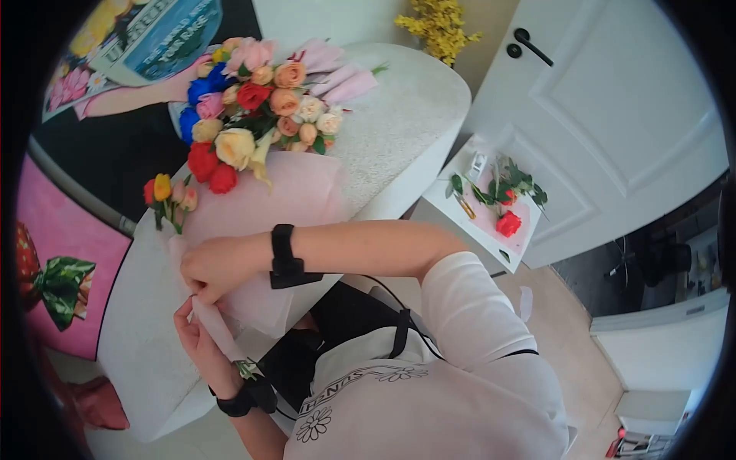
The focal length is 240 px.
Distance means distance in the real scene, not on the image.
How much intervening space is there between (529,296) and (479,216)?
87.3 centimetres

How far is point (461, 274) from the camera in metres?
0.228

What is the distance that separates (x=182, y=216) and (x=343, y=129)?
328mm

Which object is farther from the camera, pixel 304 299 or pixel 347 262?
pixel 304 299

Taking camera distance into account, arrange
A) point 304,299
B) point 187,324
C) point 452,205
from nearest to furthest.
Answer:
point 187,324 < point 304,299 < point 452,205

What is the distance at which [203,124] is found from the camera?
284 millimetres

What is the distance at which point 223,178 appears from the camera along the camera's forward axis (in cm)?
31.9

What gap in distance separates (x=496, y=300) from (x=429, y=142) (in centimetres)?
30.8

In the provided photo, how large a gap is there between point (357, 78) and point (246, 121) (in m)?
0.282

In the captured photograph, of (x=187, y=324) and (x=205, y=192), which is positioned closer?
(x=187, y=324)

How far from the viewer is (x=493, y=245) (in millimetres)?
690

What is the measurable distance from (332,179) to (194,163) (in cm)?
23.6

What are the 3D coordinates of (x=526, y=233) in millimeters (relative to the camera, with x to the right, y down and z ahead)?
(522, -2, 704)

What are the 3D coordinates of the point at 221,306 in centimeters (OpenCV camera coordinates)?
(-21.4, 10.0, 26.3)

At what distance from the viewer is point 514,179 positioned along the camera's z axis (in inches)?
29.46

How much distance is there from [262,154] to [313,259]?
0.195 m

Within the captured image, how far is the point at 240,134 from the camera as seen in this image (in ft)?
0.850

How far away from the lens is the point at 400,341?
42.3cm

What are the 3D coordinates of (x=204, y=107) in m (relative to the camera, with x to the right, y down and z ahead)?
(-0.292, -0.214, 0.274)

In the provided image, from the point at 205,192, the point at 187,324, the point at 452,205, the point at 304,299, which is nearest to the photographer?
the point at 187,324

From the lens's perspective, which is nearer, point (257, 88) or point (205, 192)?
point (257, 88)

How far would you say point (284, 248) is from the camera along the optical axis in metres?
0.231

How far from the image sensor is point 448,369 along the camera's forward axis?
0.612 feet
